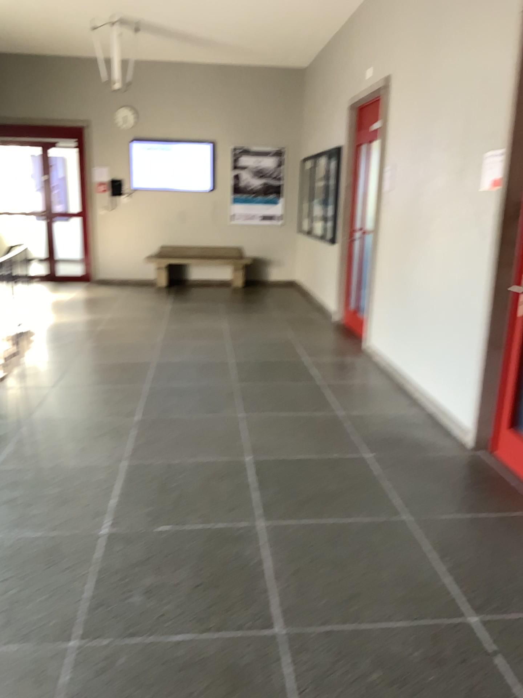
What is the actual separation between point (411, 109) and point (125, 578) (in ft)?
12.6

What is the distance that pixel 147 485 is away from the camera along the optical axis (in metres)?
2.98

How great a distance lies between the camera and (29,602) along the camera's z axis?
83.5 inches

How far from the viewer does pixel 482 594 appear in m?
2.23

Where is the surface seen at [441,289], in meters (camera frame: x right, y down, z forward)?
(1.19, -0.39, 3.90)

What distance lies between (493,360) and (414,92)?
2.33 metres

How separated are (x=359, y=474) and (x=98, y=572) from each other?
4.80 ft

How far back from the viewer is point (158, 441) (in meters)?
3.53

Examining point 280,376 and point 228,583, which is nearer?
point 228,583

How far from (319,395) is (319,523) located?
71.4 inches

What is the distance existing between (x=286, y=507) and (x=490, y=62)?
105 inches

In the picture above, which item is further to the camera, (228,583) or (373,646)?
(228,583)

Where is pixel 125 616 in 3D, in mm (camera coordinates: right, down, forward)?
(-484, 948, 2059)

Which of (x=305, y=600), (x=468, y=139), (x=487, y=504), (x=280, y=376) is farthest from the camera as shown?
(x=280, y=376)

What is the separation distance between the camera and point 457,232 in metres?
3.65

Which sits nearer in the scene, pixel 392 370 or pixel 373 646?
pixel 373 646

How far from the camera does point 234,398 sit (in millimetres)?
4332

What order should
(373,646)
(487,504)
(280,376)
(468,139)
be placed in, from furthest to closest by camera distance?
(280,376), (468,139), (487,504), (373,646)

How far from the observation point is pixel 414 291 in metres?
4.41

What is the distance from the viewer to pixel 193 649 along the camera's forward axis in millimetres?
1914

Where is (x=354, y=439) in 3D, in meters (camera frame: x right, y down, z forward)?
(0.57, 0.57, 3.62)

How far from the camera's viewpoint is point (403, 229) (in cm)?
463

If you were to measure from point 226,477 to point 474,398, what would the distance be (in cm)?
152
